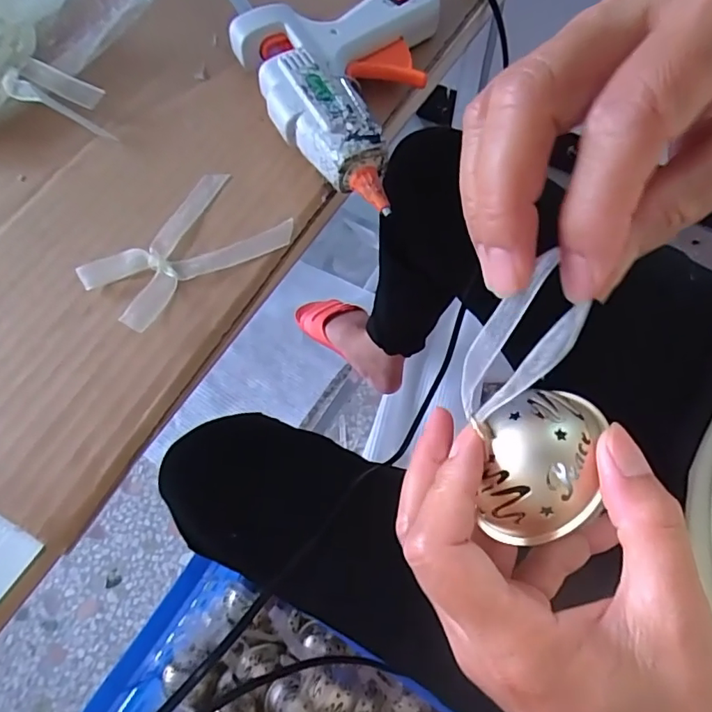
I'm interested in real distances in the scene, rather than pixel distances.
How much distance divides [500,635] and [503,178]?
0.13 metres

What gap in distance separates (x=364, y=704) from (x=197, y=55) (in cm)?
59.5

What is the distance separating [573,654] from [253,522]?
287mm

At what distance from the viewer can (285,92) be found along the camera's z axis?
9.46 inches

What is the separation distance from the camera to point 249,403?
99.5 centimetres

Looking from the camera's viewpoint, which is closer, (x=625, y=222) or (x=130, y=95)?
(x=625, y=222)

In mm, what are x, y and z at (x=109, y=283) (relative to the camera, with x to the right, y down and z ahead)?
(-107, -32, 228)

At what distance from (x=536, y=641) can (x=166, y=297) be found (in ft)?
0.61

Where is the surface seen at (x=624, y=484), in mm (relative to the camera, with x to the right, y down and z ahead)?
(85, 41, 166)

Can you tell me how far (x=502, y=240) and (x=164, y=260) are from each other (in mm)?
149

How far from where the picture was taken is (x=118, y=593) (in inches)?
34.43

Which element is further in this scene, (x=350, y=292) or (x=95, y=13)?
(x=350, y=292)

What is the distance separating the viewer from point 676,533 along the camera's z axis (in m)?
0.16

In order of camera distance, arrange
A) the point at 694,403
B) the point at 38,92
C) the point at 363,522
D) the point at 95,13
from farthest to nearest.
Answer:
the point at 694,403, the point at 363,522, the point at 95,13, the point at 38,92

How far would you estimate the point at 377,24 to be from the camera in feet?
0.87

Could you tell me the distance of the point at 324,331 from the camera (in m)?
0.89

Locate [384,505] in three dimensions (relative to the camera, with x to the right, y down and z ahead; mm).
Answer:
(23, 118, 412)

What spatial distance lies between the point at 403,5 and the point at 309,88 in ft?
0.27

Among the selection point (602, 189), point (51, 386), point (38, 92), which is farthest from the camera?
point (38, 92)

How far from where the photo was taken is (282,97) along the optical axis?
242 millimetres

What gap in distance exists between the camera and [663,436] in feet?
1.51

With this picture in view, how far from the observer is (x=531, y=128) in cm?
13.3
